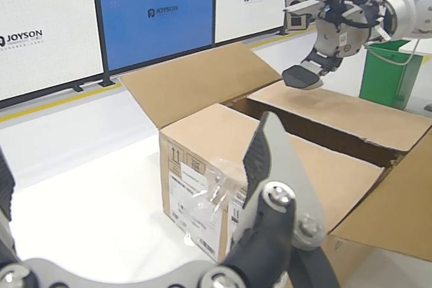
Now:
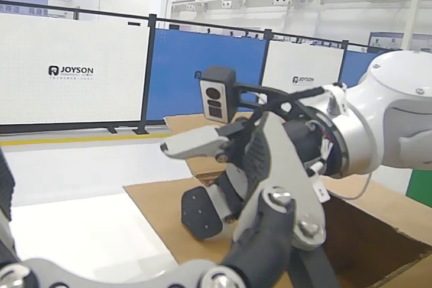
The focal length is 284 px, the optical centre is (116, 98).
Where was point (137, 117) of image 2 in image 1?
[100, 70]
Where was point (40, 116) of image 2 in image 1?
[1, 92]
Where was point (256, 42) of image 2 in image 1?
out of view
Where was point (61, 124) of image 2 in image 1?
[25, 95]
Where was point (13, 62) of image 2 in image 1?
out of view
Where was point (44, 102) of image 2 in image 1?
[1, 77]
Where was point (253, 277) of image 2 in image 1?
on the gripper
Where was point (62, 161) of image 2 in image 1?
[35, 132]
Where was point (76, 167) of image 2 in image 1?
[49, 134]
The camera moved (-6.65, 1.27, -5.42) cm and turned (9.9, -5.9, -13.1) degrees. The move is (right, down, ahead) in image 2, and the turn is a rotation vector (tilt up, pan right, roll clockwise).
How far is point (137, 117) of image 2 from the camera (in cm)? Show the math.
In image 1: (100, 70)
Lens distortion: small
Corrected for the turn = (100, 70) rotated by (-9.9, 5.9, 13.1) degrees = (130, 119)
Shift in x = 130 − 137 = -7 px, too small to triangulate
Depth by eye ≈ 276.9 cm
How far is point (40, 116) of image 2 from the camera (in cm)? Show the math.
In image 1: (1, 92)
Lens distortion: small
Corrected for the turn = (1, 92) rotated by (-9.9, 5.9, 13.1) degrees = (32, 118)
Shift in x = 32 − 40 = -8 px, too small to triangulate
Depth by eye ≈ 248.1 cm
